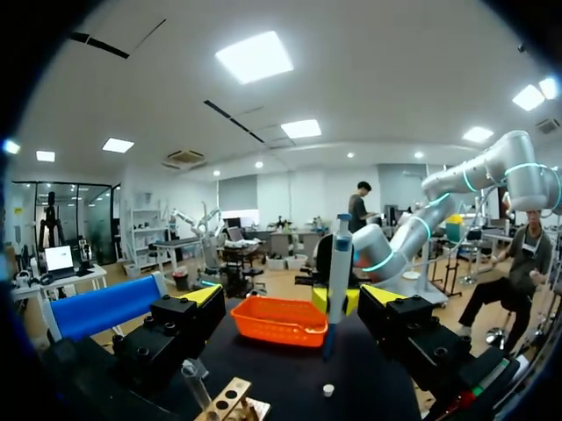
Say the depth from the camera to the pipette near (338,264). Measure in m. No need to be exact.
0.21 meters
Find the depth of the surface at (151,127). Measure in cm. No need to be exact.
204 centimeters
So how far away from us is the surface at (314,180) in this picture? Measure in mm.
5269 millimeters
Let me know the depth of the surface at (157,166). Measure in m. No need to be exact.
3.78 meters
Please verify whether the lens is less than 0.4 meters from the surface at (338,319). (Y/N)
Y
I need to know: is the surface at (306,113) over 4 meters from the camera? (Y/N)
N
